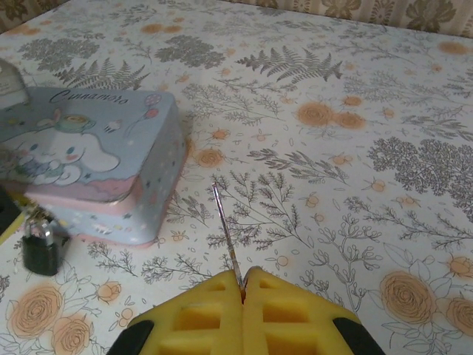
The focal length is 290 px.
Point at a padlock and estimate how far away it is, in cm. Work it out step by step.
Pixel: (40, 248)
Opposite edges: (22, 247), (58, 247)
Span in the image = 58 - 22 = 36 px
Actual span ≈ 2.8 cm
Distance from the camera = focal length * actual span / span in the image = 290 * 2.8 / 36 = 22.6 cm
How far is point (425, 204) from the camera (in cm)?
26.8
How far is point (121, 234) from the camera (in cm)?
24.0
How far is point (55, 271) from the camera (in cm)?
24.2
